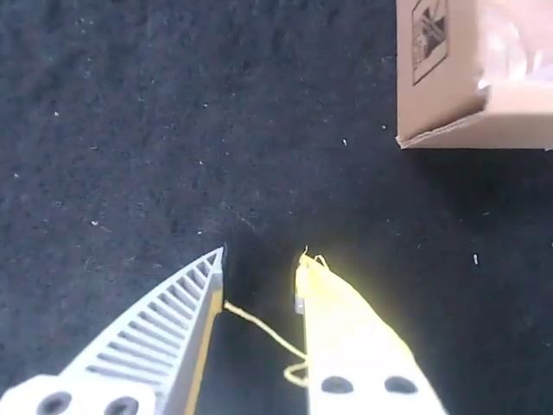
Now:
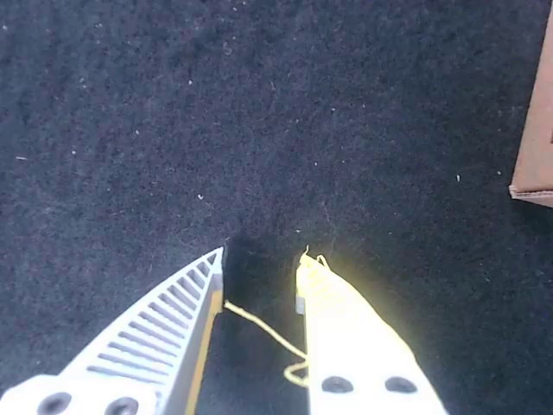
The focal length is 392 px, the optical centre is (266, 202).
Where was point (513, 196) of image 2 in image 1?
[402, 147]
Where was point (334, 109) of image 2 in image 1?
[208, 104]
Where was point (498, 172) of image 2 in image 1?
[383, 126]
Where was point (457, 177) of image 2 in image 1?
[343, 142]
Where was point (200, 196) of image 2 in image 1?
[96, 222]
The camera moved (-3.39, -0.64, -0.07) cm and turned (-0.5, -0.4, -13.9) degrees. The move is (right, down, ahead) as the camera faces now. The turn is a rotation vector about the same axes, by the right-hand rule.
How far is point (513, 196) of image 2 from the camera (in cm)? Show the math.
In image 1: (402, 147)
Lens distortion: small
Without the rotation = (402, 147) rotated by (0.5, 0.4, 13.9) degrees = (415, 178)
Parallax in x = 415 − 513 = -98 px
Pixels from centre = 415 − 266 = 149 px
Depth = (focal length × move right − pixels from centre × move ahead) / parallax = (392 × (-3.39) − 149 × (-0.07)) / (-98) = (-1328.88 − (-10.43)) / (-98) = -1318.45 / (-98) = 13.5 cm
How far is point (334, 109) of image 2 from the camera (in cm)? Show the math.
In image 1: (208, 104)
Lens distortion: small
Without the rotation = (208, 104) rotated by (0.5, 0.4, 13.9) degrees = (236, 90)
Parallax in x = 236 − 334 = -98 px
Pixels from centre = 236 − 266 = -30 px
Depth = (focal length × move right − pixels from centre × move ahead) / parallax = (392 × (-3.39) − (-30) × (-0.07)) / (-98) = (-1328.88 − 2.1) / (-98) = -1330.98 / (-98) = 13.6 cm
